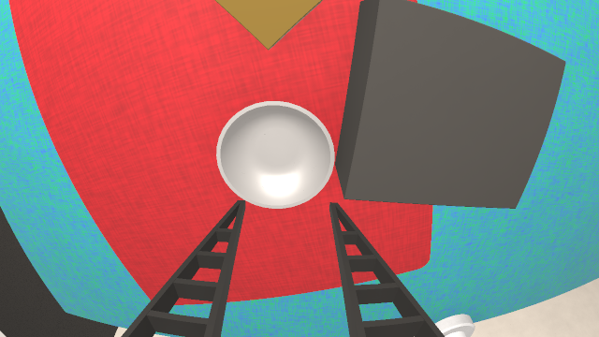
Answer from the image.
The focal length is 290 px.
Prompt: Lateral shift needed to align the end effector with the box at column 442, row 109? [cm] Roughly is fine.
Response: right: 10 cm

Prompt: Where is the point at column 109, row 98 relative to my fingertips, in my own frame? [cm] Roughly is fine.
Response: left: 16 cm, up: 4 cm, forward: 9 cm

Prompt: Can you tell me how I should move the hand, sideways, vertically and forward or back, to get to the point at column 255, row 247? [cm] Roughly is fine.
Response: left: 4 cm, down: 11 cm, forward: 9 cm

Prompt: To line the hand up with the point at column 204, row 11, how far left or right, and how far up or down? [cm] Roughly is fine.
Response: left: 6 cm, up: 11 cm

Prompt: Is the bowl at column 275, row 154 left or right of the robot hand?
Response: left

